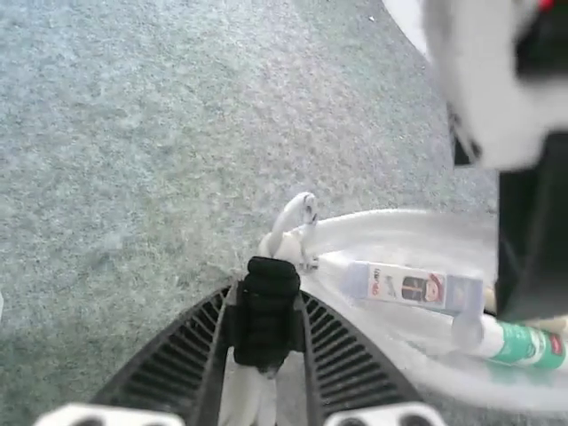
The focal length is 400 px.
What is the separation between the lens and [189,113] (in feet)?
1.05

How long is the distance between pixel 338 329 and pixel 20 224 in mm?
204

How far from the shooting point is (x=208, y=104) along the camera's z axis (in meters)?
0.33

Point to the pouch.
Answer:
(399,221)

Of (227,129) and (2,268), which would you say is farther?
(227,129)

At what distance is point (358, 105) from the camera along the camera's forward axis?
427mm

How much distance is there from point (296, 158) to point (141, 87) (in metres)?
0.14

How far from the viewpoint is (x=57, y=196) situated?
0.24 meters

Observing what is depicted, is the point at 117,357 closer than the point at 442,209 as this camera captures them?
Yes

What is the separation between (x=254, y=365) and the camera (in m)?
0.12

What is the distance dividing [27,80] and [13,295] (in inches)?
6.30

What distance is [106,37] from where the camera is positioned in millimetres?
331

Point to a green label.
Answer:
(523, 347)

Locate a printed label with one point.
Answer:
[413,286]

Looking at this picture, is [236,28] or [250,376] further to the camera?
[236,28]

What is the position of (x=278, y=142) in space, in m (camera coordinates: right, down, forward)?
(-0.013, -0.061, 0.341)

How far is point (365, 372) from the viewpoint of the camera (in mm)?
88

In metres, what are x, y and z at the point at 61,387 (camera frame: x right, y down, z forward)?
(-0.109, 0.082, 0.188)

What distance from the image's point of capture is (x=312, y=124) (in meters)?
0.37

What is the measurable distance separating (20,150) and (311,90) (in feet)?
0.84
